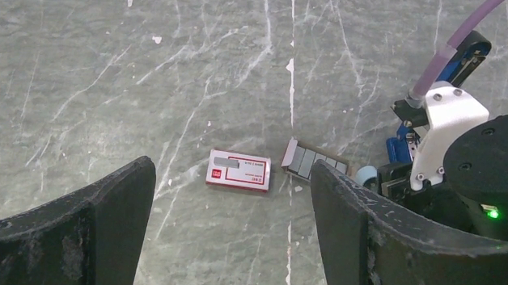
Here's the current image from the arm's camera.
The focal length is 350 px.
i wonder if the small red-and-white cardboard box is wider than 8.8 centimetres no
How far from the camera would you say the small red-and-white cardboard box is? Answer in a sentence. Relative to the camera, the small red-and-white cardboard box sits at a depth of 38.6 centimetres.
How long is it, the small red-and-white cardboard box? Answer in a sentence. The longest measurement of the small red-and-white cardboard box is around 6.8 centimetres.
